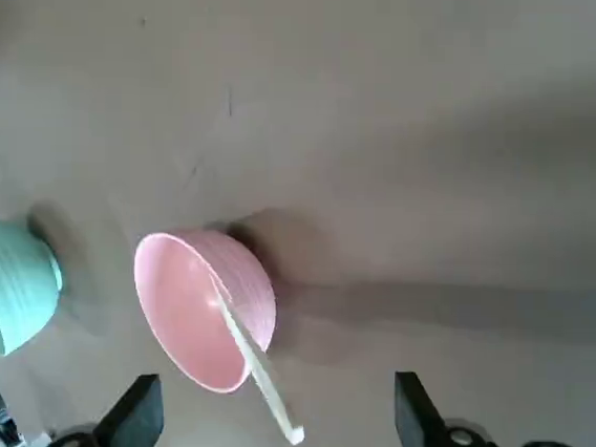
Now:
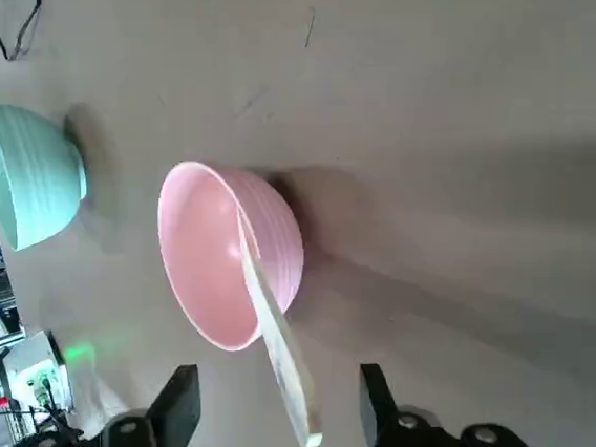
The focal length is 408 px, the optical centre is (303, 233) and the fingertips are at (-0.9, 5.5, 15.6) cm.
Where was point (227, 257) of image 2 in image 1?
[207, 309]
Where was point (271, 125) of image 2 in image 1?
[215, 184]
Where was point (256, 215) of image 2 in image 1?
[222, 266]
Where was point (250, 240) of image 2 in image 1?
[221, 289]
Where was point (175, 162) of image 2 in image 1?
[140, 236]
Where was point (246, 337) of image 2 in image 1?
[238, 377]
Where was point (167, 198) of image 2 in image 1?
[141, 271]
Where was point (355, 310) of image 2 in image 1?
[333, 327]
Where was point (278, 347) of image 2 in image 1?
[259, 373]
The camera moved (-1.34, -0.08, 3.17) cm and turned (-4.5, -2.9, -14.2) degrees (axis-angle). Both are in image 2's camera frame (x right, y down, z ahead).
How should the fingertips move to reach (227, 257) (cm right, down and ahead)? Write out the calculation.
In image 1: (207, 309)
Lens distortion: small, but the shift is too small to rely on once the turn is undone
Depth ~ 30.3 cm
Right of the camera = (x - centre x) * depth / focal length = (227 - 303) * 30.3 / 408 = -5.6 cm
Down from the camera = (y - centre y) * depth / focal length = (257 - 233) * 30.3 / 408 = 1.8 cm
From the fingertips = (right, down, depth) - fingertips = (-5.6, 1.8, 30.3) - (-0.9, 5.5, 15.6) = (-4.7, -3.7, 14.7) cm
If I closed now, would that point be between the fingertips? no
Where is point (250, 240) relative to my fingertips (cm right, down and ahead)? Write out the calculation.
In image 1: (221, 289)
Lens distortion: small
Corrected for the turn = (221, 289) rotated by (4.5, 2.9, 14.2) degrees = (235, 238)
Disparity in x = 235 - 250 = -15 px
Pixels from centre = 235 - 303 = -68 px
Depth = (focal length * move right - pixels from centre * move ahead) / disparity = (408 * (-1.34) - (-68) * 3.17) / (-15) = (-546.72 - (-215.56)) / (-15) = -331.16 / (-15) = 22.1 cm
Right of the camera = (x - centre x) * depth / focal length = (250 - 303) * 22.1 / 408 = -2.9 cm
Down from the camera = (y - centre y) * depth / focal length = (240 - 233) * 22.1 / 408 = 0.4 cm
From the fingertips = (right, down, depth) - fingertips = (-2.9, 0.4, 22.1) - (-0.9, 5.5, 15.6) = (-2.0, -5.1, 6.5) cm
If I closed now, would that point be between the fingertips? no
